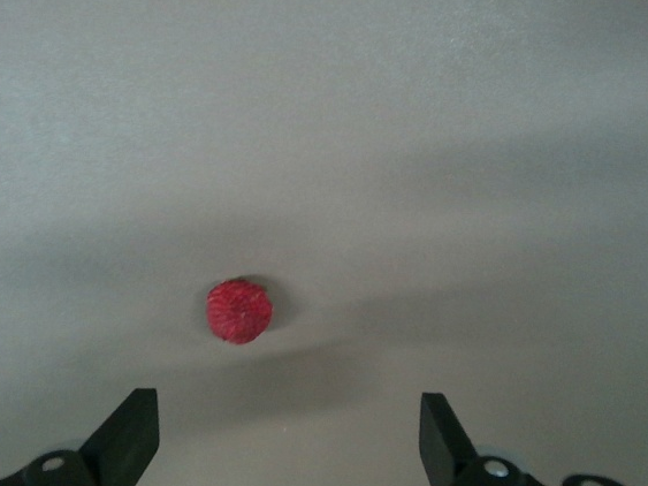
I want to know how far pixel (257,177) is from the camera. Its depth is about 21.2 centimetres.
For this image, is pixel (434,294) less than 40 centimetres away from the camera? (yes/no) yes
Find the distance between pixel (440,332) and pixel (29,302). They're about 21.3 centimetres apart.
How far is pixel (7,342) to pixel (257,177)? Estimated: 15.9 centimetres.
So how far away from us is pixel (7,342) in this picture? Depth: 22.9 centimetres.
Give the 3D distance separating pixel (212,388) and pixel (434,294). About 12.8 centimetres, straight-line.
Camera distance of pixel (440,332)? Maybe 23.4 centimetres.
